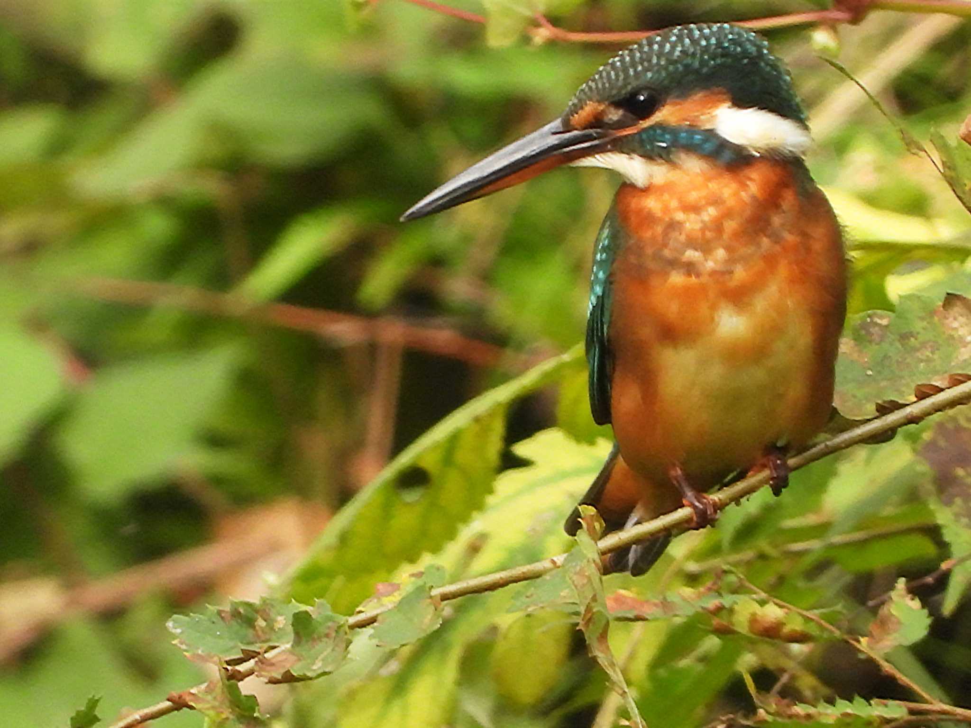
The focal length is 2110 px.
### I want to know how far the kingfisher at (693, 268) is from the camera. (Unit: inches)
17.1

